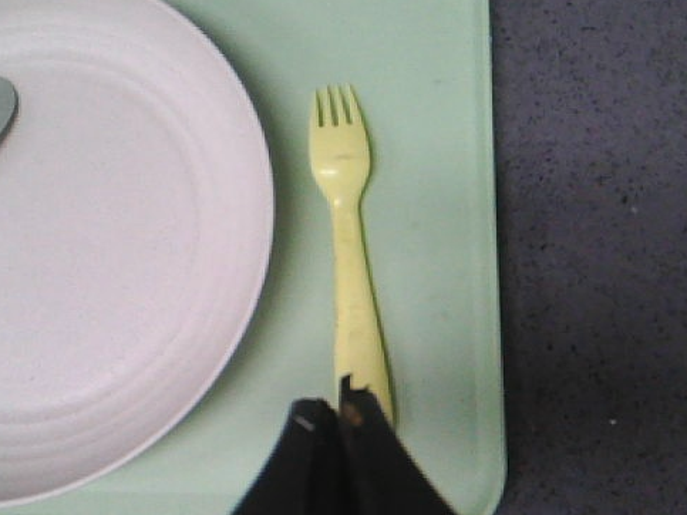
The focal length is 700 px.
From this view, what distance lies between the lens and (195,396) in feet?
0.847

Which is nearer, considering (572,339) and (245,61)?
(572,339)

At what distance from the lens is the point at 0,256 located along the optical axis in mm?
302

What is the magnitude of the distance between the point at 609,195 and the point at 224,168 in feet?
0.537

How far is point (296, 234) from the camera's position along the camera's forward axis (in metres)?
0.300

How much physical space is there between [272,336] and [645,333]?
15.0 centimetres

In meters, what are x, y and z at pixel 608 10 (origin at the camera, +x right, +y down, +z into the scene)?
(0.116, -0.109, 0.315)

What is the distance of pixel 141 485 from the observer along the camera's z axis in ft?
0.918

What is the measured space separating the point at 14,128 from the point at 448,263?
201 mm

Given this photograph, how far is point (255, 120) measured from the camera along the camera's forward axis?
27.9 cm

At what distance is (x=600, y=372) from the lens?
0.925 feet

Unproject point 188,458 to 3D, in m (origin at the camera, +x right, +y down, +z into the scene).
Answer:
(-0.063, 0.081, 0.281)

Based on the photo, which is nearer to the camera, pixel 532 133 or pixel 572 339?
pixel 572 339

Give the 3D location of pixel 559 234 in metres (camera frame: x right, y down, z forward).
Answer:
(0.090, -0.010, 0.295)

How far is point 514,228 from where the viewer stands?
0.297 m

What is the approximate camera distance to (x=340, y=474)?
9.3cm

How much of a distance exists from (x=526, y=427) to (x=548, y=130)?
0.412ft

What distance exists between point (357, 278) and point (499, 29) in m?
0.130

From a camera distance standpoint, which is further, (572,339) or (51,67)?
(51,67)

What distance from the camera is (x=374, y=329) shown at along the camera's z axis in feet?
0.935

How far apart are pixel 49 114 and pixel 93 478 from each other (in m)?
0.161
